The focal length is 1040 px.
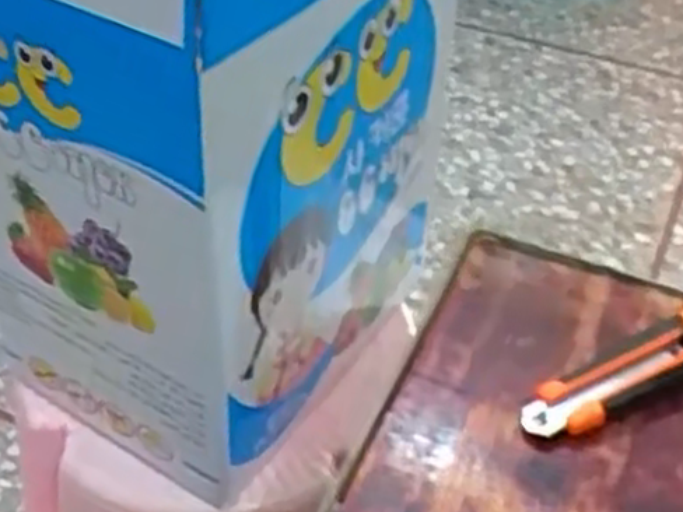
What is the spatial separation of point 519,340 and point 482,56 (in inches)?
58.56

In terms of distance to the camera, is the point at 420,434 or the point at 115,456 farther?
the point at 115,456

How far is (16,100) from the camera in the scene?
0.615 m

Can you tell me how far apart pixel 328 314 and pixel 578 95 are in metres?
1.253

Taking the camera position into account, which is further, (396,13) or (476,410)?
(396,13)

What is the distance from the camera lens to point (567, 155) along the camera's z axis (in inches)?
70.62

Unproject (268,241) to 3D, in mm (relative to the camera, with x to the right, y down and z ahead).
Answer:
(-46, -9, 644)

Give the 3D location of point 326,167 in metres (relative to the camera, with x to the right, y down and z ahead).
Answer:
(-0.010, -0.057, 0.668)

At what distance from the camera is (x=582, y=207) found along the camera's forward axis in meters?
1.699

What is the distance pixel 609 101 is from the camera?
74.93 inches

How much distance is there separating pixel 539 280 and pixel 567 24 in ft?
5.013

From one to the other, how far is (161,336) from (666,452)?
307mm

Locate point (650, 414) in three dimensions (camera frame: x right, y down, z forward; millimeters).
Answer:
(161, 82, 577)

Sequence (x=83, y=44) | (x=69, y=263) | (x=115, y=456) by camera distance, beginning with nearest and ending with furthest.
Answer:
(x=83, y=44)
(x=69, y=263)
(x=115, y=456)

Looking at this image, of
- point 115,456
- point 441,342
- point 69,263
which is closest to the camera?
point 441,342

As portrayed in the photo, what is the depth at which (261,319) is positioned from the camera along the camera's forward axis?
2.239 ft

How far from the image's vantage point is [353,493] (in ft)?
1.781

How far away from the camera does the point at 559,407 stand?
57.2cm

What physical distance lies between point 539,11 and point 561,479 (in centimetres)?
170.5

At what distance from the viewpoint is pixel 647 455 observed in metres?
0.558

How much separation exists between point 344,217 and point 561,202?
105.0cm

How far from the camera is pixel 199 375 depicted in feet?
2.233

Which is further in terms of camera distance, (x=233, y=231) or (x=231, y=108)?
(x=233, y=231)
